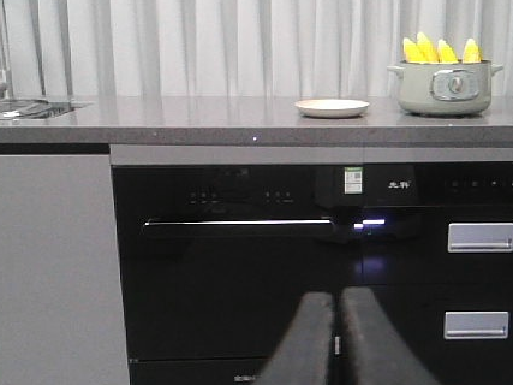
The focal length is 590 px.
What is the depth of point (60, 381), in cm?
150.9
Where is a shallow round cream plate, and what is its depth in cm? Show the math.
Pixel: (315, 108)
Edges: (298, 108), (367, 108)
Apparent span = 367 - 298 = 69 px
True span ≈ 17.3 cm
Distance = focal length · true span / apparent span = 590 · 17.3 / 69 = 147.9 cm
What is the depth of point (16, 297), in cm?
144.4
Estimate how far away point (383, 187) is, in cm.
142.5
